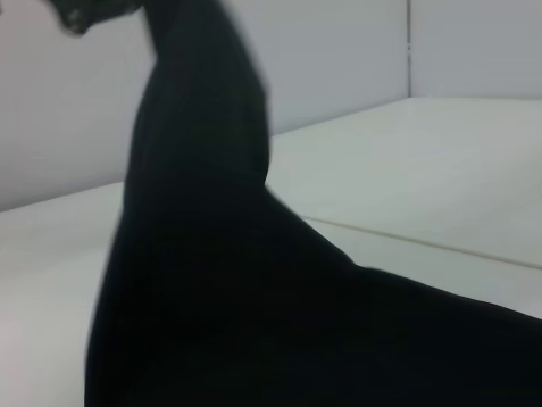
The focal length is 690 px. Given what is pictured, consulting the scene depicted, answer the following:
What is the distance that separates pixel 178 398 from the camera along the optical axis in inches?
14.05

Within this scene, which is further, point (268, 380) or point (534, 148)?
point (534, 148)

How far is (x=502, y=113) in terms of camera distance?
1.019 metres

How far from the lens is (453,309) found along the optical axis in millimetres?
418

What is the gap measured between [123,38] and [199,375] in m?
0.572

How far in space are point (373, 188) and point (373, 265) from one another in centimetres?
21.6

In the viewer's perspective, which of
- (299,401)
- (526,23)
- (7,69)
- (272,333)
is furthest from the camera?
(526,23)

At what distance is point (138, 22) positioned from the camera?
2.801ft

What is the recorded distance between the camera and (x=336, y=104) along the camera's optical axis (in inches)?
44.20

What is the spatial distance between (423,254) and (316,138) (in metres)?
0.496

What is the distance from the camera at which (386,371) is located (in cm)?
36.0

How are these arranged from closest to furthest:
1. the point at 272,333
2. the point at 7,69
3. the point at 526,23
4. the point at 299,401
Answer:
the point at 299,401, the point at 272,333, the point at 7,69, the point at 526,23

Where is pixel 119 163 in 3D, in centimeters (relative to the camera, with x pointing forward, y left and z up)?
(87.4, 19.1, 5.1)

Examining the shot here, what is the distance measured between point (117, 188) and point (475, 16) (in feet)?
2.091

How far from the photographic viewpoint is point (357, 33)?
112.0 cm

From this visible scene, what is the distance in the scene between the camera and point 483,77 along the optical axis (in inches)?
44.12

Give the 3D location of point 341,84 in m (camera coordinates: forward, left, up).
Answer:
(1.121, -0.114, 0.192)

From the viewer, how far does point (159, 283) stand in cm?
43.5

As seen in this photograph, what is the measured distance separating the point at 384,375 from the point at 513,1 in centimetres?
85.5

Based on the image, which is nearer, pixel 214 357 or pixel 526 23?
pixel 214 357

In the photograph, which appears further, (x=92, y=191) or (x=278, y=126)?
(x=278, y=126)

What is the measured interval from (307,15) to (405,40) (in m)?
0.238

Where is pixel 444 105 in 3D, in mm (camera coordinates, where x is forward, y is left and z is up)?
(1137, -284, 161)
